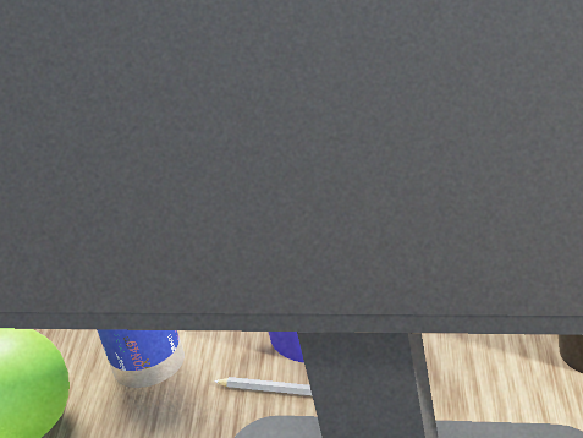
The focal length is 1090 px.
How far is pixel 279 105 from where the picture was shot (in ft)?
1.468

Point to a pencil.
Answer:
[267, 387]

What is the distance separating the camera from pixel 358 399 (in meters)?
0.543

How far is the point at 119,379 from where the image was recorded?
747mm

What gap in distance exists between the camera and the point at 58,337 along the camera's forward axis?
0.810m

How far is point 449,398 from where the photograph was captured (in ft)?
2.208

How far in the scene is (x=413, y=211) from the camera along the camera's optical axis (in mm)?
459

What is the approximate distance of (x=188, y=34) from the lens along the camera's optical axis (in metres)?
0.440

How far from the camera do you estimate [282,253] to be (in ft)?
1.609

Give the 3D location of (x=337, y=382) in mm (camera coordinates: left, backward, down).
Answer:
(-23, -540, 81)
